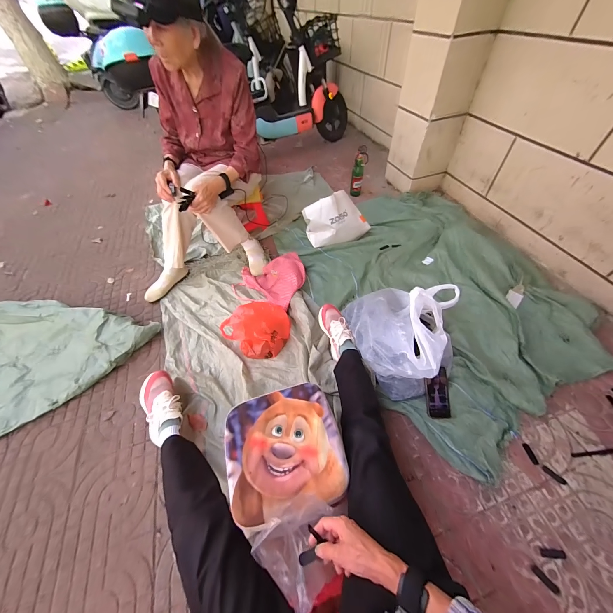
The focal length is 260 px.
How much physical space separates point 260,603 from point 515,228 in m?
1.737

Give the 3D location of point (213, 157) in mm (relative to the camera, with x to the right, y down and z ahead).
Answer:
(-423, -674, 1172)

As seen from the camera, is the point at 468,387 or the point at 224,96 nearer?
the point at 468,387

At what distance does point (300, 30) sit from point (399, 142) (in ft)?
4.220

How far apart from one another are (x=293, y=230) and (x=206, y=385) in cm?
97.8

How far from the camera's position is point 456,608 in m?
0.308

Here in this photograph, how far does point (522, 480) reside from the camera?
746 millimetres

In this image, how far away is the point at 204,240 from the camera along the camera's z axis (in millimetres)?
1566

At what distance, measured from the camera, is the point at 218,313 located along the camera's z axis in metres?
1.195

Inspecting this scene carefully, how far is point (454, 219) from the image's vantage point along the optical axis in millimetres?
1467

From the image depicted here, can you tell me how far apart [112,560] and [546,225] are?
2015 millimetres

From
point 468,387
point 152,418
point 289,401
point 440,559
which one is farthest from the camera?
point 468,387

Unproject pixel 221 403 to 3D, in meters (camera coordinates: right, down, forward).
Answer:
(-0.301, 0.340, 0.912)

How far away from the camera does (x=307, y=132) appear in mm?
2299

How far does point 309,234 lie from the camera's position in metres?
1.374

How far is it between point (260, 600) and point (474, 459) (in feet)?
2.147

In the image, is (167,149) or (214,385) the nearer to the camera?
(214,385)

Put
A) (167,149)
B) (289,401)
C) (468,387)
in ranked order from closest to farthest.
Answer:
1. (289,401)
2. (468,387)
3. (167,149)

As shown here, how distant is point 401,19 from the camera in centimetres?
176.9

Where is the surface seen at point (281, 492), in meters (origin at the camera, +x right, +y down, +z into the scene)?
(-0.052, 0.391, 0.545)

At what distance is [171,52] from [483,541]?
1.755 meters

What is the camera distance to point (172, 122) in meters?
1.135

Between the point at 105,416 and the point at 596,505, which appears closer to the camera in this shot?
the point at 596,505
